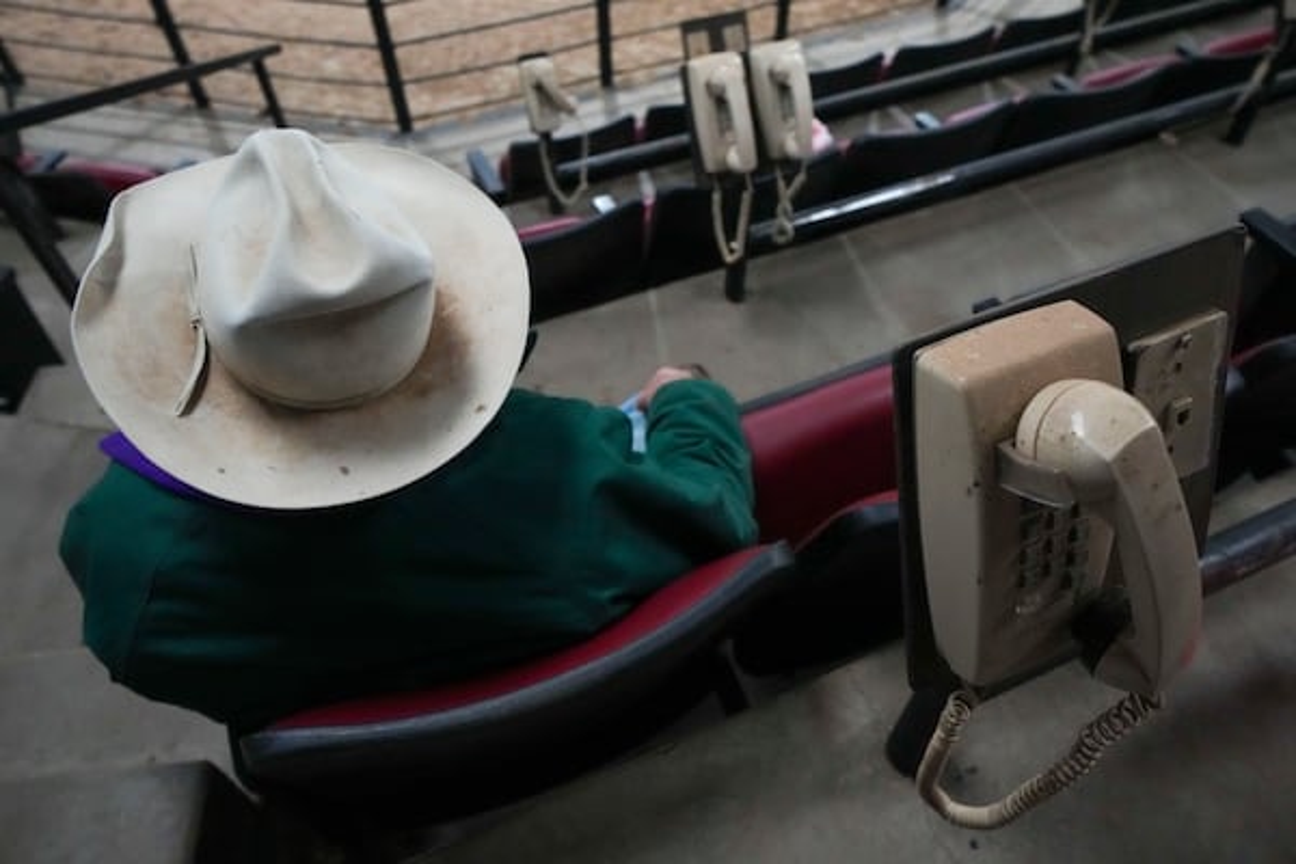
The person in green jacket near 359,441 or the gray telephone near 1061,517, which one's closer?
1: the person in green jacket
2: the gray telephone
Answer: 2
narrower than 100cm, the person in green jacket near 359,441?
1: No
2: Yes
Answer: 2
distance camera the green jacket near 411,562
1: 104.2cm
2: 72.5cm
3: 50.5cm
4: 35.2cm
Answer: 2
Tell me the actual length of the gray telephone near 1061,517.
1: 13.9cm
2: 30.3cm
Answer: 2
